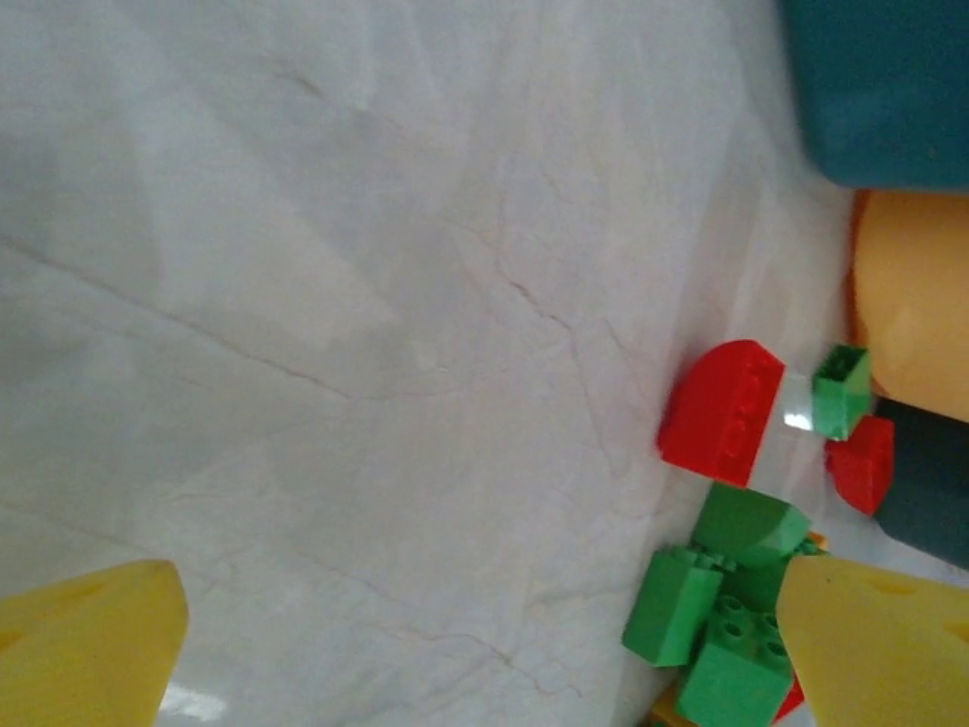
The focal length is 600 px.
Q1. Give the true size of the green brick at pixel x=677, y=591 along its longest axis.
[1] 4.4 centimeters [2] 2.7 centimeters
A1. [1] 4.4 centimeters

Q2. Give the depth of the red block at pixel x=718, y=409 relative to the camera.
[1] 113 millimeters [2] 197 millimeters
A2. [2] 197 millimeters

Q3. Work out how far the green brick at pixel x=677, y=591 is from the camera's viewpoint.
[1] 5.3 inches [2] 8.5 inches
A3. [2] 8.5 inches

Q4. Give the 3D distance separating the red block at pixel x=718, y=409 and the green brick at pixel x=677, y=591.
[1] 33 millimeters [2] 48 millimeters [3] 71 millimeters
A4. [3] 71 millimeters

